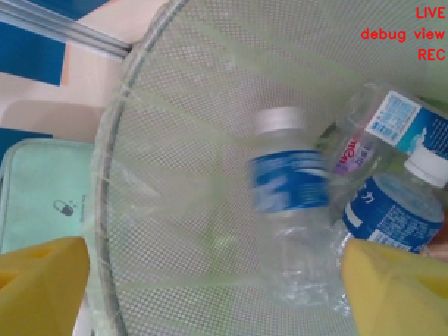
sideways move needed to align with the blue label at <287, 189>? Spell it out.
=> Six centimetres right.
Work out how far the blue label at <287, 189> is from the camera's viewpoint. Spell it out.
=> Twenty-six centimetres.
